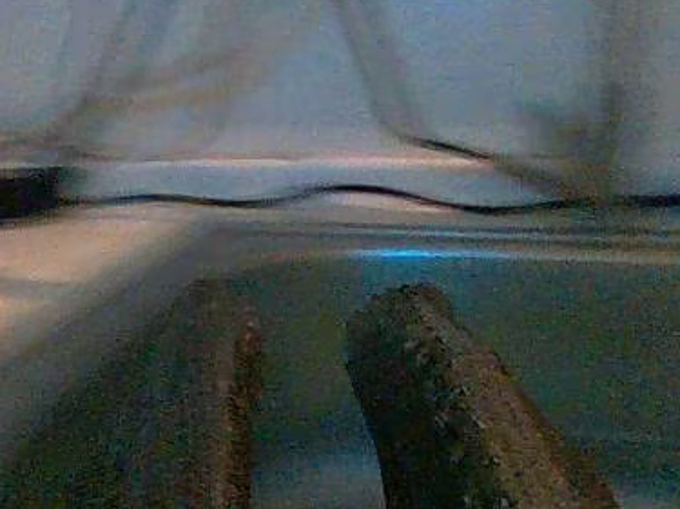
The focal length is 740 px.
**Question:** Quick check: how far is the surface at <140, 279> from the surface at <71, 270>?
**Answer:** 0.049 metres

**Question:** What is the distance between the camera and the surface at <423, 326>?
**Answer:** 0.084 metres

**Question:** What is the distance between the surface at <497, 200> and the surface at <149, 220>, measured point to point?
**Answer:** 0.244 metres

**Question:** Is the distance from the camera to the surface at <149, 220> smaller than the distance from the camera to the surface at <71, 270>? (yes/no)
**Answer:** no

**Question:** Camera-to-surface at <140, 279> range?
**Answer:** 0.396 metres

**Question:** what depth is the surface at <22, 160> at
**Answer:** 0.564 metres

**Question:** How far does the surface at <497, 200> lie from the point of view of this shot?
**Answer:** 0.504 metres

